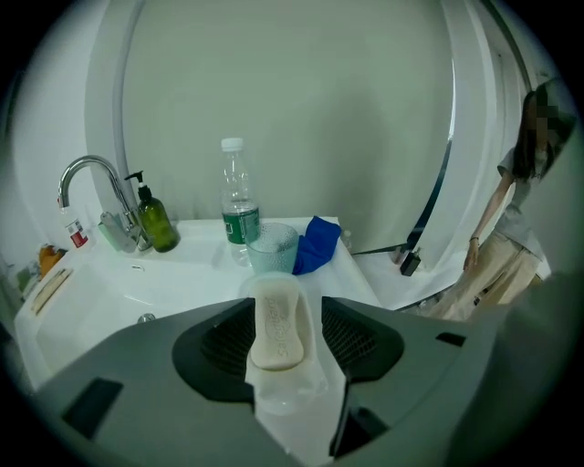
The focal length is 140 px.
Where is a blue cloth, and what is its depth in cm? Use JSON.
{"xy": [318, 241], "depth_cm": 30.4}
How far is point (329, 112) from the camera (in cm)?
36.8
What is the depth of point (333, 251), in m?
0.286
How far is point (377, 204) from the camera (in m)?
0.592
